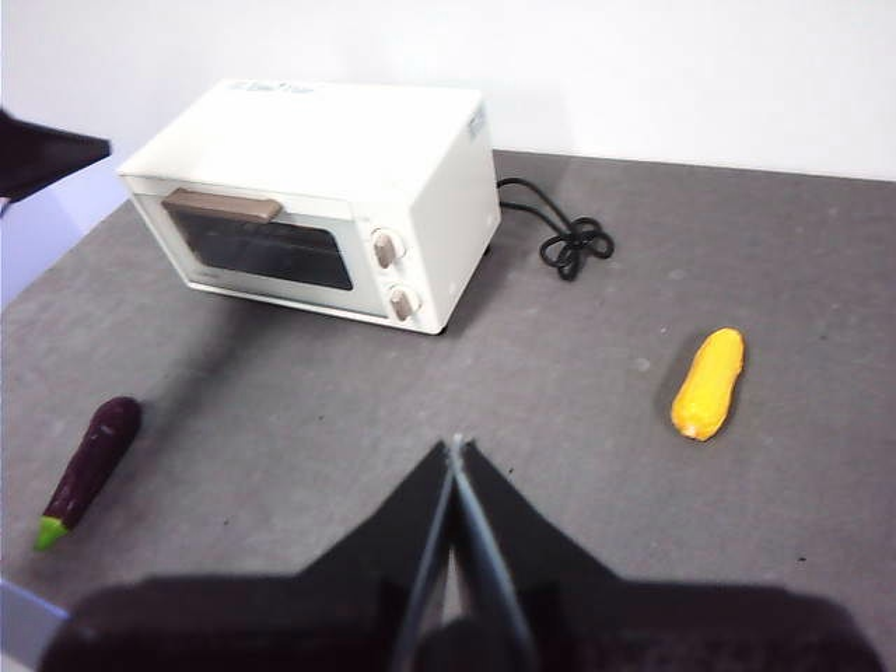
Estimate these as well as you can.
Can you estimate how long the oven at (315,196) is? 0.426 meters
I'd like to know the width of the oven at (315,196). 0.267 meters
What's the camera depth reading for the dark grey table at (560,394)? 0.655 meters
